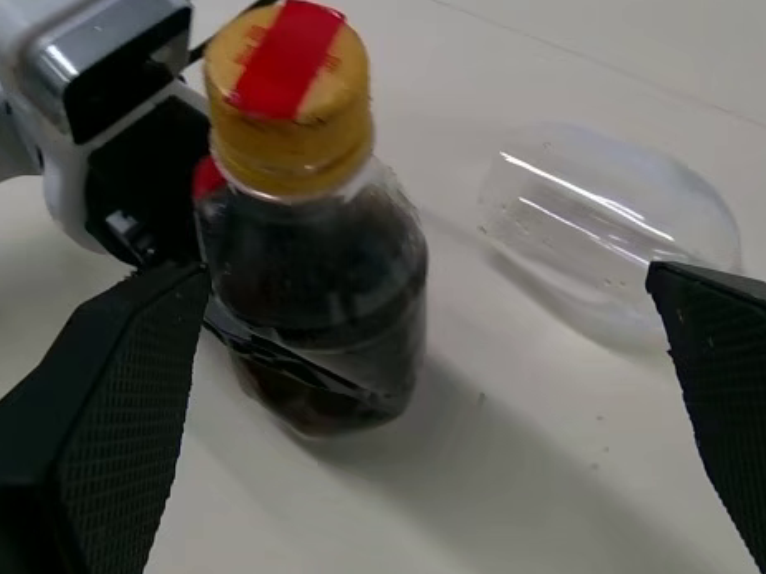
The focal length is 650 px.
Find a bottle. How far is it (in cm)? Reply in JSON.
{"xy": [313, 245], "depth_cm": 13.5}
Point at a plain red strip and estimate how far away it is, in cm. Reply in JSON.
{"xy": [283, 65], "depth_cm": 11.3}
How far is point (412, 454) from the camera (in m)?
0.24
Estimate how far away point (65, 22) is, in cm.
14.5
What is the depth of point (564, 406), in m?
0.25
